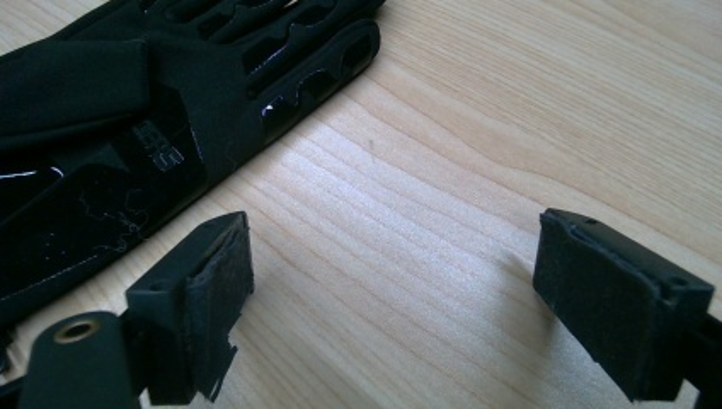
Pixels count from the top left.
Question: What's the distance to pixel (477, 67) from the camera position, in millimeters? Tell me briefly.
Answer: 145 millimetres.

Question: How far from the camera would you say pixel (26, 213) is, in millimeters? Tell me briefly.
Answer: 102 millimetres.

Question: How far is pixel (590, 230) from me, looking through this camera, in millimeters? Tell me briefly.
Answer: Looks like 74 millimetres.

